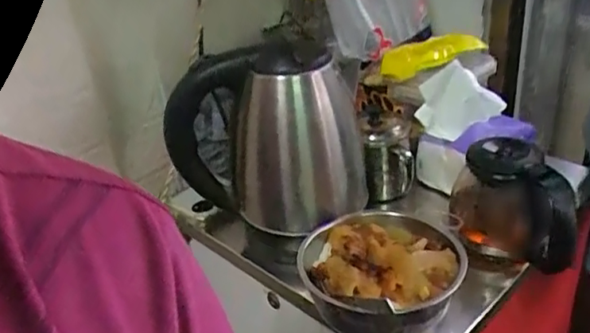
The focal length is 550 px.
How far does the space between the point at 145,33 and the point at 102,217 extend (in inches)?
22.23

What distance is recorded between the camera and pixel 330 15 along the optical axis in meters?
0.846

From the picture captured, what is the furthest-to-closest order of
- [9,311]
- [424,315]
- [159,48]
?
[159,48] → [424,315] → [9,311]

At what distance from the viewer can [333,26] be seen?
86.0 cm

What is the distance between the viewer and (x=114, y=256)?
219 millimetres

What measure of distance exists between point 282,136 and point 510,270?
287 mm

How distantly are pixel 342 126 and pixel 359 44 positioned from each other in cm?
27.9

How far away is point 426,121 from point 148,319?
643mm

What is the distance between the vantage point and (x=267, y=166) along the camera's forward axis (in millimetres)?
634

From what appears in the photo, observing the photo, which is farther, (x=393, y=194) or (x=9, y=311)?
(x=393, y=194)

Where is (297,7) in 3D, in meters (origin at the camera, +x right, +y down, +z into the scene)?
(0.004, -0.244, 0.845)

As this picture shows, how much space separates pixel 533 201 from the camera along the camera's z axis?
0.584 metres

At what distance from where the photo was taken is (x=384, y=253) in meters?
0.551

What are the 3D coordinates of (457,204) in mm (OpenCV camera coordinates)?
(203, 47, 685)

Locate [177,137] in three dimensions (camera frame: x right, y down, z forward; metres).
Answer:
(-0.130, -0.032, 0.609)

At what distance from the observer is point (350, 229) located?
596mm

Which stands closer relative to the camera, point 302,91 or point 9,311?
point 9,311

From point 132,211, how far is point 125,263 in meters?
0.026

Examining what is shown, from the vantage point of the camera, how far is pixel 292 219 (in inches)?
25.40

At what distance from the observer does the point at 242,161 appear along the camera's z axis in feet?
2.031

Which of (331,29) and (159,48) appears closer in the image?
(159,48)

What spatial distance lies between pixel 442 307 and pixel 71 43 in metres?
0.547

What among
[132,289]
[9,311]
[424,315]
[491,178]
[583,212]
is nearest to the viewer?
[9,311]
